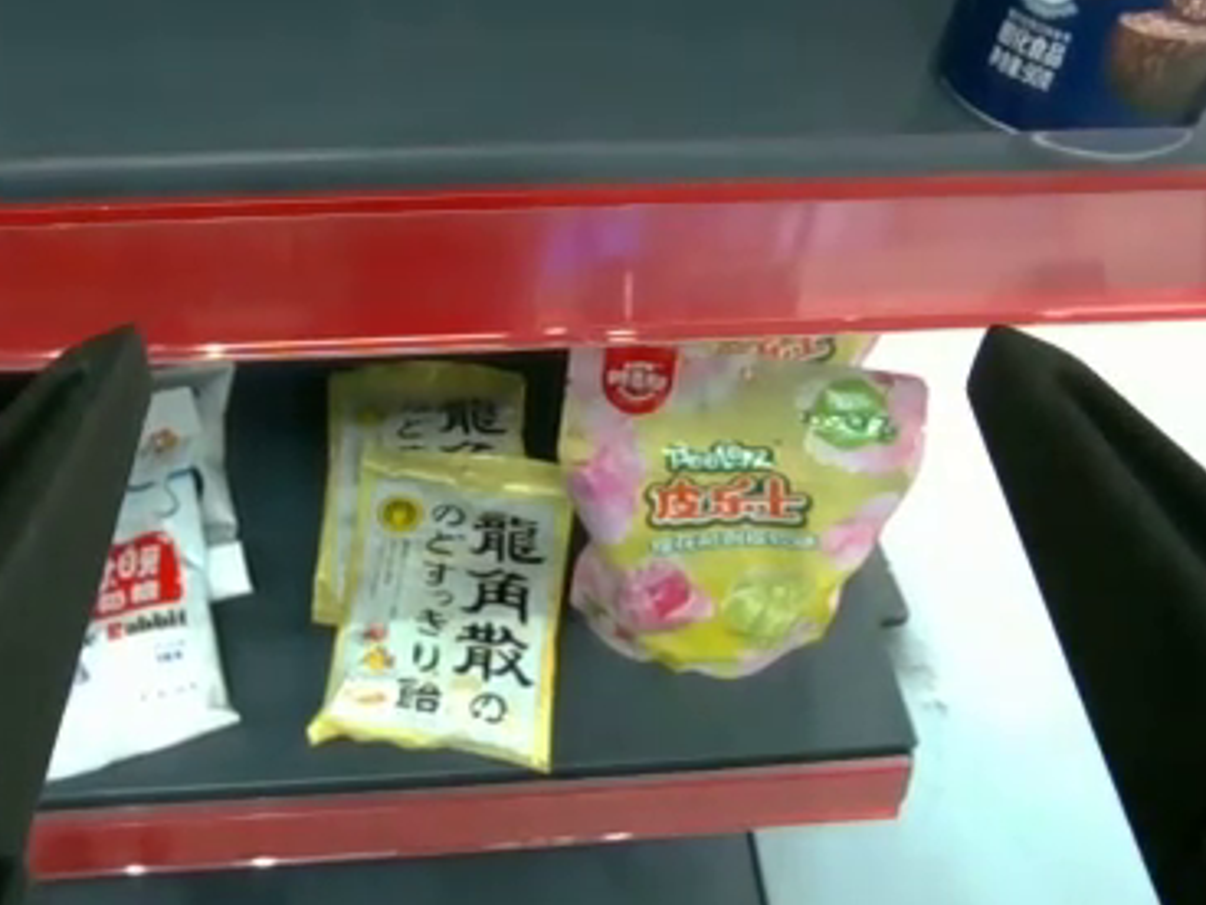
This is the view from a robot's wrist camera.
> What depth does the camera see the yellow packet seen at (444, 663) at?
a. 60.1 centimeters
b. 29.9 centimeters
a
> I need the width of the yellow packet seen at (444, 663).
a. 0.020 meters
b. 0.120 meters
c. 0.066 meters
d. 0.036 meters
b
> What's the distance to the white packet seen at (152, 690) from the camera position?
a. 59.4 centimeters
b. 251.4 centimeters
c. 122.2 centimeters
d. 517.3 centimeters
a
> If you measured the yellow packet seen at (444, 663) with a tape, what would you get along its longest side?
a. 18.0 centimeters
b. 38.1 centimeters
a
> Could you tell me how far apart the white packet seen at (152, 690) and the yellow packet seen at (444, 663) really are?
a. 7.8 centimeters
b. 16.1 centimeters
b
